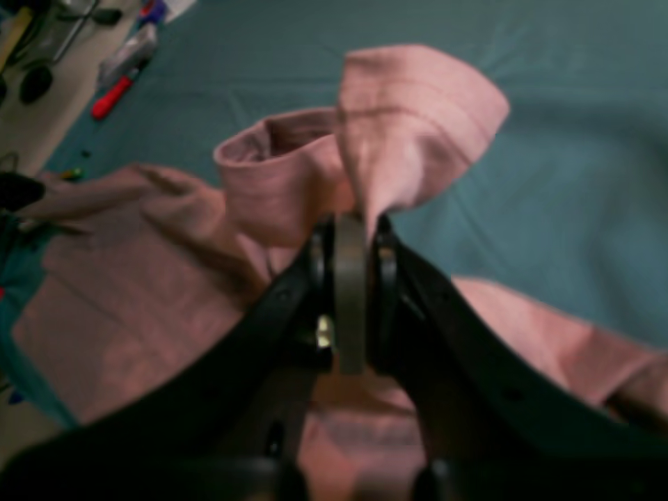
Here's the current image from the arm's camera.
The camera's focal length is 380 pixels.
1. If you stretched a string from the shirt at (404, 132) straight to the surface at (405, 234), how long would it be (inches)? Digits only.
6.5
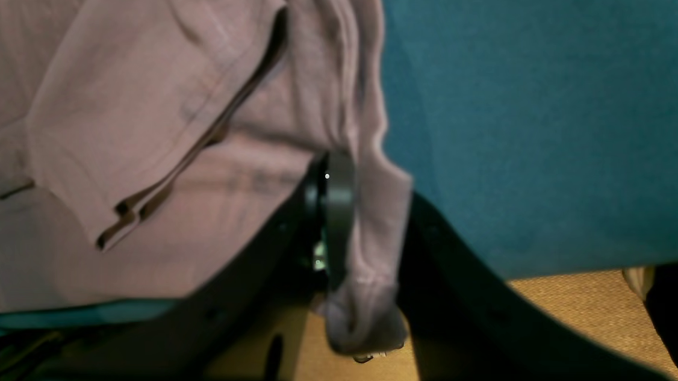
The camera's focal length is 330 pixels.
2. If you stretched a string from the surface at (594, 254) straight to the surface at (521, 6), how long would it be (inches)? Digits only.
3.2
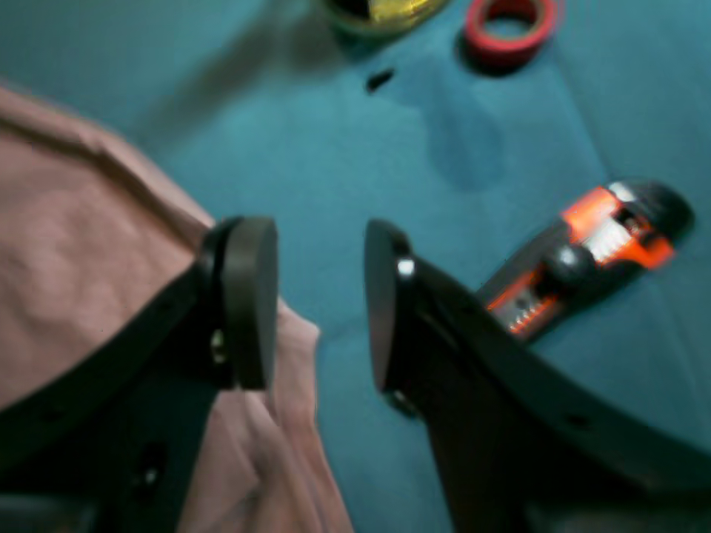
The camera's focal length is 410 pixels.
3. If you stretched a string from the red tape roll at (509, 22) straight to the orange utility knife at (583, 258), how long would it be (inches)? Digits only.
6.0
